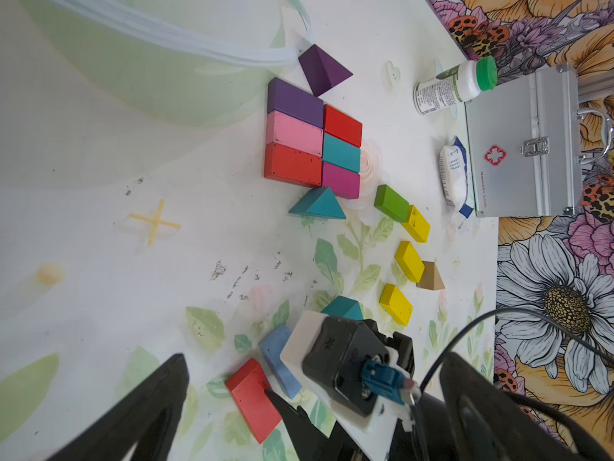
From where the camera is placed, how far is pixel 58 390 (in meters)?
0.166

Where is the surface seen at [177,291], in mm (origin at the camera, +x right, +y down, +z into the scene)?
(-100, 44, 205)

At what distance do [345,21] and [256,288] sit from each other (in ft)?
1.055

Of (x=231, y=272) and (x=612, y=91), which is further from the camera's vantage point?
(x=612, y=91)

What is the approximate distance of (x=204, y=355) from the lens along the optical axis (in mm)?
218

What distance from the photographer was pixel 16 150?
154 mm

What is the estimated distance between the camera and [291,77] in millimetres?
268

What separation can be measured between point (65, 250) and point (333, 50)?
0.313 m

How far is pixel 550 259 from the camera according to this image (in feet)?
2.111

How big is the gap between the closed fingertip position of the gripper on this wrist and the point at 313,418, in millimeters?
242

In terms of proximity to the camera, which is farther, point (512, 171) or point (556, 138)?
point (512, 171)

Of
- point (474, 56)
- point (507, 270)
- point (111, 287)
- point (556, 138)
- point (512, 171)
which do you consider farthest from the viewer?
point (507, 270)

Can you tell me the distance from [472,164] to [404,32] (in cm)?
31.2

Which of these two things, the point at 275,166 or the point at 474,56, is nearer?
the point at 275,166

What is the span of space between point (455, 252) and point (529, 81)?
322 mm

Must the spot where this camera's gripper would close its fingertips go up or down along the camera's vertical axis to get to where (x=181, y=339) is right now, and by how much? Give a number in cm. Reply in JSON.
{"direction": "down", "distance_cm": 3.1}

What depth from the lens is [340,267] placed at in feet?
1.030

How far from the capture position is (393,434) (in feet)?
0.562

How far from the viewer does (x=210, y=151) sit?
22.0cm

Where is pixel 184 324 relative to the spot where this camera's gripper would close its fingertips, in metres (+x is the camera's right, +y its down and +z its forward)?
(-0.100, 0.021, 0.112)

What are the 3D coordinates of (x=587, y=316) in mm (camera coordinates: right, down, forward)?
(658, 188, 582)

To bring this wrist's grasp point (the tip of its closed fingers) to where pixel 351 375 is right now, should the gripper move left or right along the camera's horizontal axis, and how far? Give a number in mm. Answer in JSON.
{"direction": "right", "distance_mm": 20}

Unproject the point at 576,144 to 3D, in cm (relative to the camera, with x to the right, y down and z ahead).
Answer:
(53.0, -15.8, 47.9)

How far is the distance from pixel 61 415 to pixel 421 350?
1.452ft

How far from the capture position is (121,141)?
183 mm

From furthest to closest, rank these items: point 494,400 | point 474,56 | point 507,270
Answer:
point 507,270 > point 474,56 > point 494,400

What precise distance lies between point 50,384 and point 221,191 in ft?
0.513
